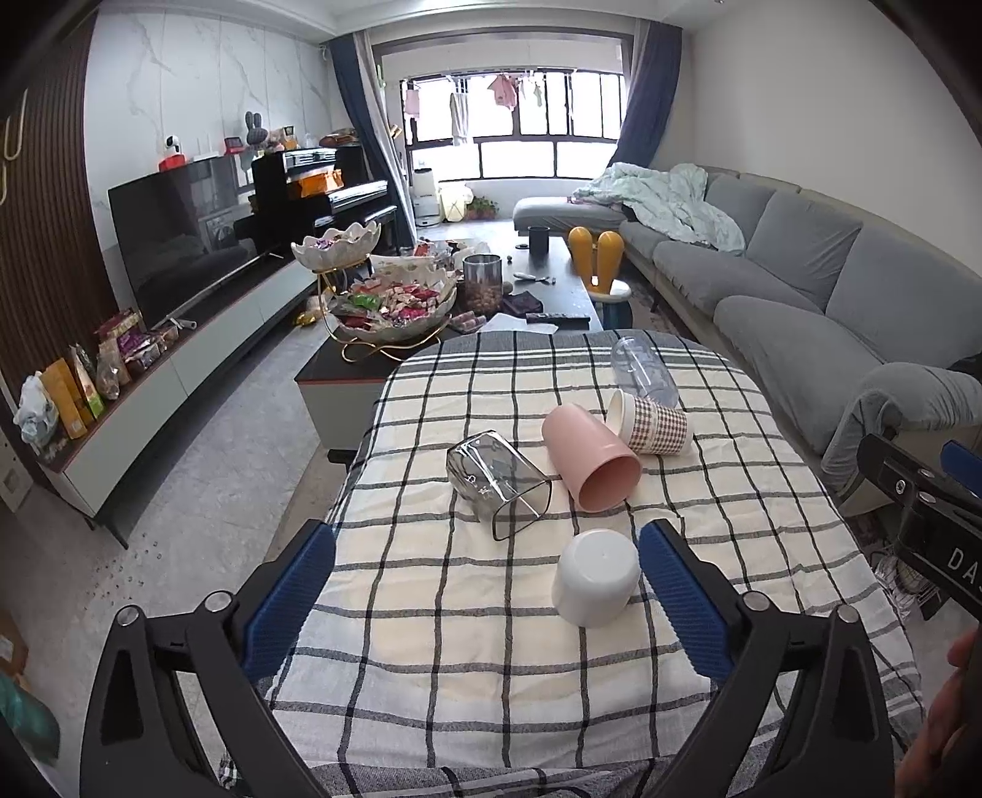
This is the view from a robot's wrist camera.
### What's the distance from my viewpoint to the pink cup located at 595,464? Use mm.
Looks like 321 mm.

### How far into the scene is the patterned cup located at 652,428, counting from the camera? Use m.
Estimated at 0.376 m.

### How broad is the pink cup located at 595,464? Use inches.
I'd say 2.6 in.

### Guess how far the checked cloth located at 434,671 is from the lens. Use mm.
Maybe 242 mm.

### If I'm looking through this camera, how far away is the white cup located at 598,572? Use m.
The white cup located at 598,572 sits about 0.239 m away.

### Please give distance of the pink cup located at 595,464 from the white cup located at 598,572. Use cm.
Straight line: 10.7 cm.

